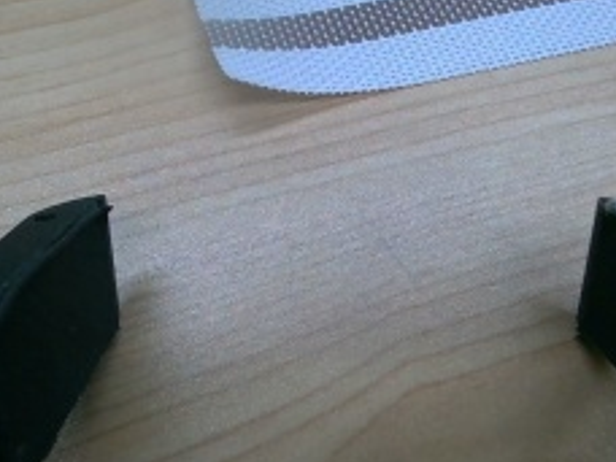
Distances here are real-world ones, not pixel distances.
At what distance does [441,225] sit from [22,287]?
0.242ft

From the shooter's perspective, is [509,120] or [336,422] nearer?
[336,422]

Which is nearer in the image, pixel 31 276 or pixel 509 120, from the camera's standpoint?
pixel 31 276

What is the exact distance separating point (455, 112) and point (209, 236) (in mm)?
57

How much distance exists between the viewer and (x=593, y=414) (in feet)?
0.322

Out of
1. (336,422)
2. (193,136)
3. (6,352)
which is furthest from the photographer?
(193,136)

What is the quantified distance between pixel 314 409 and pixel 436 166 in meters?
0.052

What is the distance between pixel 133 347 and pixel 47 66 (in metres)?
0.067

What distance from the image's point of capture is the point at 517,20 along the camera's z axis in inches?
5.26

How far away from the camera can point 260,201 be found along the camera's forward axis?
11.3 centimetres

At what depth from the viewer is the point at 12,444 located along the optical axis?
64 millimetres

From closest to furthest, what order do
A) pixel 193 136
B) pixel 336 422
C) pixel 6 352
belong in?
1. pixel 6 352
2. pixel 336 422
3. pixel 193 136

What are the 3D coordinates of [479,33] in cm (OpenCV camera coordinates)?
(3.9, -4.5, 13.2)

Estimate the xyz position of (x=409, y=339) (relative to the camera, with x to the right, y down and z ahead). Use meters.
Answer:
(0.017, 0.018, 0.102)

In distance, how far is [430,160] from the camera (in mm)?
118

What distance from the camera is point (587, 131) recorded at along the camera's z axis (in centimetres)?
12.2

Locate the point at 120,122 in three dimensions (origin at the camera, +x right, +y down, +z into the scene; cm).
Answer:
(-3.9, -2.2, 11.9)

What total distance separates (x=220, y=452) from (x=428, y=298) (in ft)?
0.143

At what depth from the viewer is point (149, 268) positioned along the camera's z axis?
0.106m

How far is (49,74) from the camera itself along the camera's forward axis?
0.124 metres

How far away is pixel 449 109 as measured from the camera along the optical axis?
123 millimetres

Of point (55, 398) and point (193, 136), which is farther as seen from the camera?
point (193, 136)
